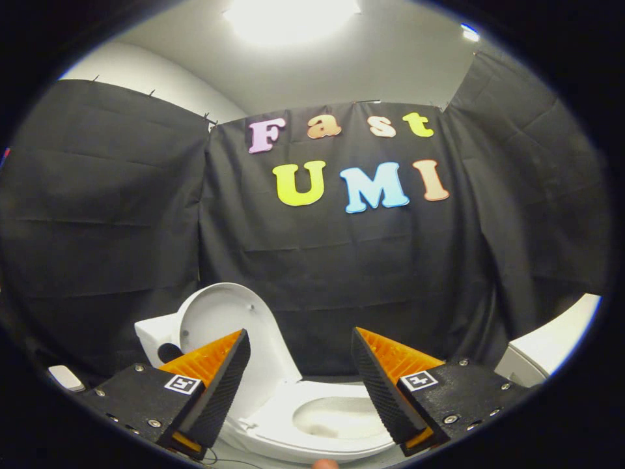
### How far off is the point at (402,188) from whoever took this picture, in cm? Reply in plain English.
It's 119.8cm away.

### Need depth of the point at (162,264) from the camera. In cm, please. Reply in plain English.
92.3cm or so.

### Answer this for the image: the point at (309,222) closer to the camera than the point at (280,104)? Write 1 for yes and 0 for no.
1

